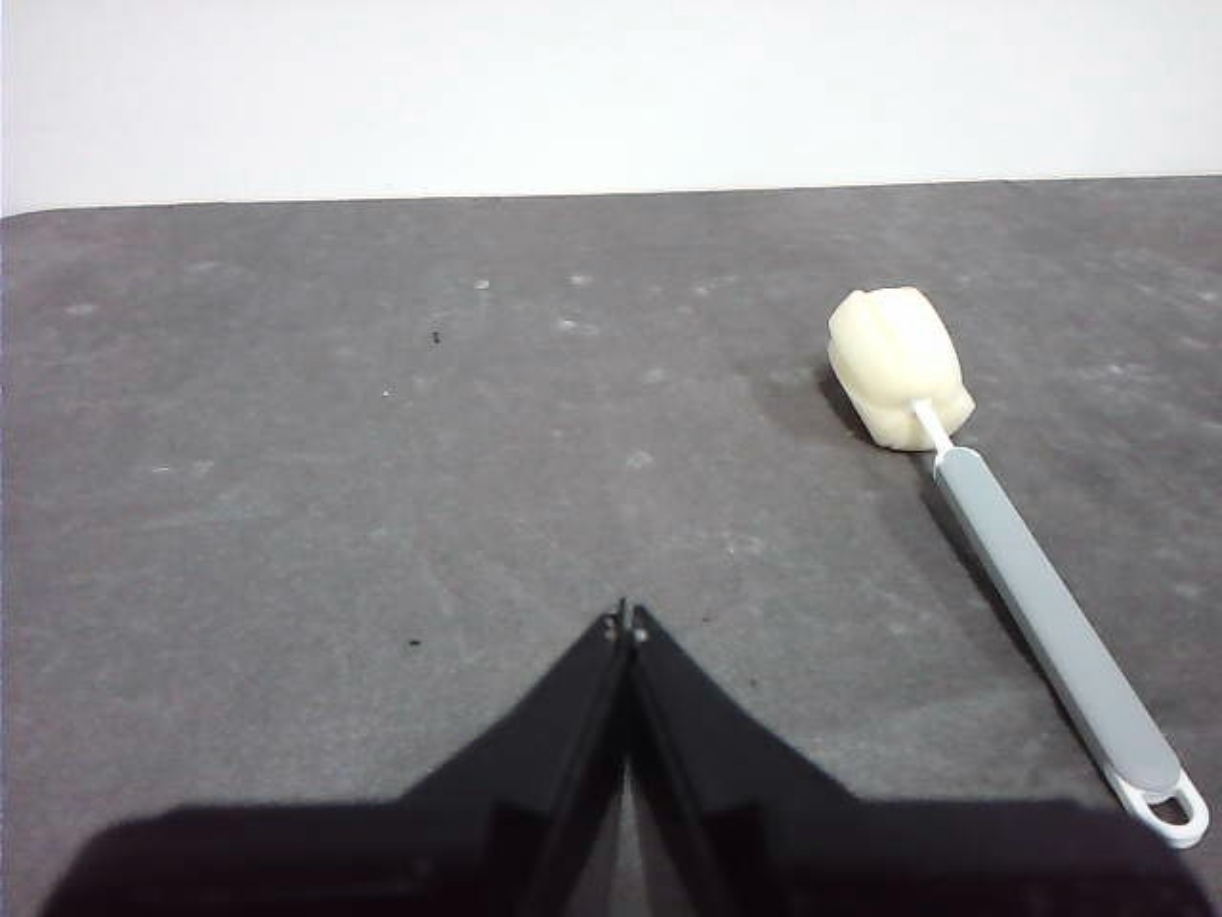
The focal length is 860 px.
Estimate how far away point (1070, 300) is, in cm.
56.1
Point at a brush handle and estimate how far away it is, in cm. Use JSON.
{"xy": [1117, 726], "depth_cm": 25.1}
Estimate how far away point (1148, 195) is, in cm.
76.4
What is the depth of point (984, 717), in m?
0.270
